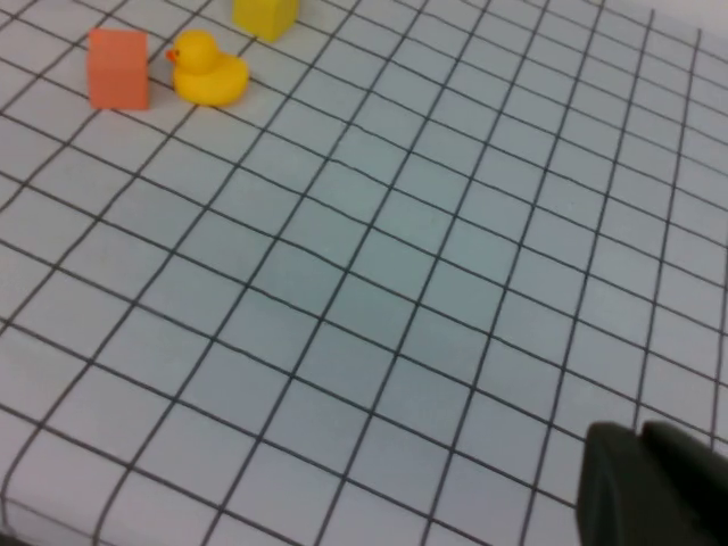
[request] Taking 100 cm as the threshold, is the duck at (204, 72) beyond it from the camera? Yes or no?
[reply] No
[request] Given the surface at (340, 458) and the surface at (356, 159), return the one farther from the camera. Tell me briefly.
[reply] I'd go with the surface at (356, 159).
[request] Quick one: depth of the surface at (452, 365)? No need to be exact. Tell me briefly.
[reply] The camera is 41 cm from the surface at (452, 365).
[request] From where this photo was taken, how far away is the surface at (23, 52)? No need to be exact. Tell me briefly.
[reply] 46 cm or so.
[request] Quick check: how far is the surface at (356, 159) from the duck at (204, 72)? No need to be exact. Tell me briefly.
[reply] About 12 cm apart.
